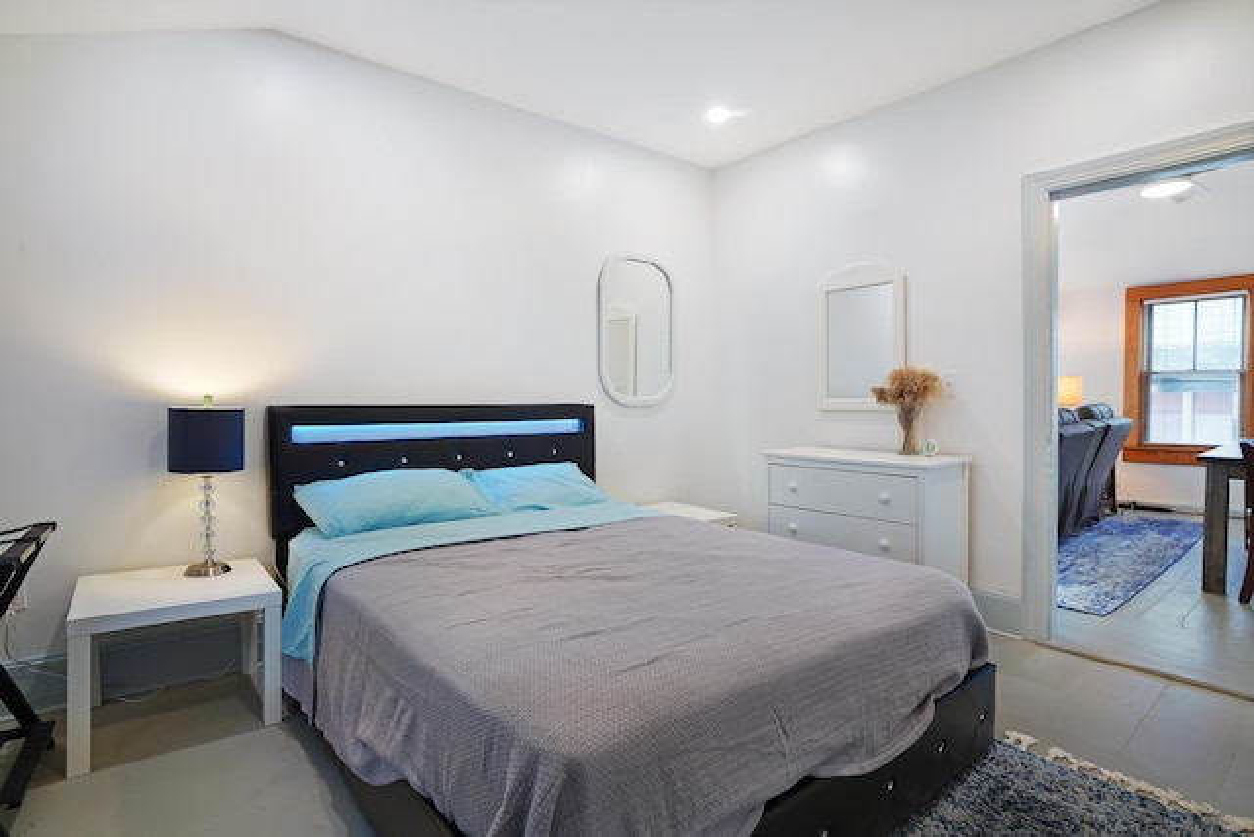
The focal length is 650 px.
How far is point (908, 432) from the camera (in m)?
3.422
